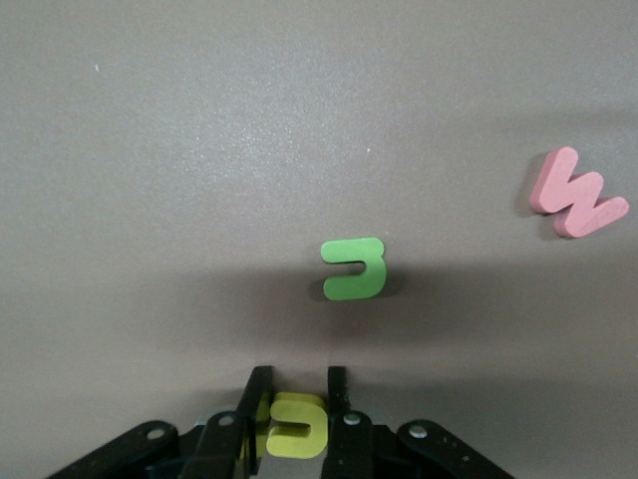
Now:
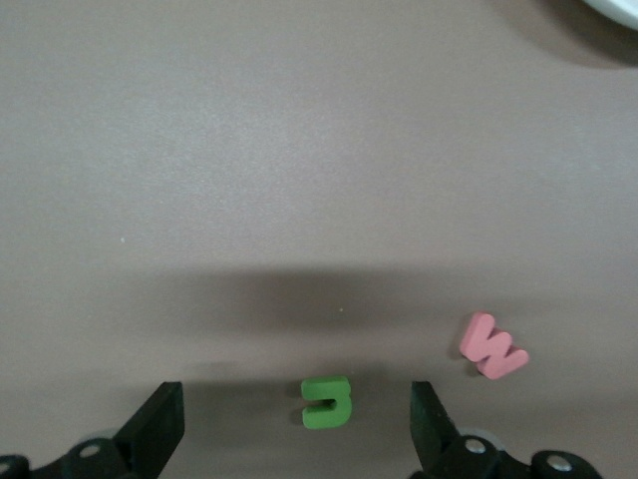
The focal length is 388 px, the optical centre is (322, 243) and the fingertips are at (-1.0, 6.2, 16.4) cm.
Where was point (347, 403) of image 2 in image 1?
[380, 267]
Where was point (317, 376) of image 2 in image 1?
[340, 238]
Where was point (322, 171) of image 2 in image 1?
out of view
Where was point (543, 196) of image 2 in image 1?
out of view
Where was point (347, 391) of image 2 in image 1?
[379, 250]
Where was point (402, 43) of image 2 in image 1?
out of view
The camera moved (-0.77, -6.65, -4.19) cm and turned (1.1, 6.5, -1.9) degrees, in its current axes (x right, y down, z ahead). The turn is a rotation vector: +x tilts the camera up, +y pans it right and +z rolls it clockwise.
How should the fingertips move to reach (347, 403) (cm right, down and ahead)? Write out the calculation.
Same point in image 1: (380, 267)
Lens distortion: small
With the camera's turn undone = (380, 267) rotated by (-1.1, -6.5, 1.9) degrees = (335, 275)
Disparity in y = 275 − 403 = -128 px
Pixels from centre = 275 − 243 = 32 px
Depth = (focal length × move down − pixels from centre × move ahead) / disparity = (388 × (-6.65) − 32 × (-4.19)) / (-128) = (-2580.2 − (-134.08)) / (-128) = -2446.12 / (-128) = 19.1 cm
Right of the camera = (x − centre x) × depth / focal length = (347 − 322) × 19.1 / 388 = 1.2 cm
Down from the camera = (y − centre y) × depth / focal length = (403 − 243) × 19.1 / 388 = 7.9 cm
Offset = (right, down, depth) − fingertips = (1.2, 7.9, 19.1) − (-1.0, 6.2, 16.4) = (2.2, 1.7, 2.7) cm
Between the fingers? no
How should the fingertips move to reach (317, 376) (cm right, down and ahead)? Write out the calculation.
Same point in image 1: (340, 238)
Lens distortion: small
With the camera's turn undone = (340, 238) rotated by (-1.1, -6.5, 1.9) degrees = (296, 245)
Disparity in y = 245 − 376 = -131 px
Pixels from centre = 245 − 243 = 2 px
Depth = (focal length × move down − pixels from centre × move ahead) / disparity = (388 × (-6.65) − 2 × (-4.19)) / (-131) = (-2580.2 − (-8.38)) / (-131) = -2571.82 / (-131) = 19.6 cm
Right of the camera = (x − centre x) × depth / focal length = (317 − 322) × 19.6 / 388 = -0.3 cm
Down from the camera = (y − centre y) × depth / focal length = (376 − 243) × 19.6 / 388 = 6.7 cm
Offset = (right, down, depth) − fingertips = (-0.3, 6.7, 19.6) − (-1.0, 6.2, 16.4) = (0.7, 0.5, 3.2) cm
Between the fingers? no
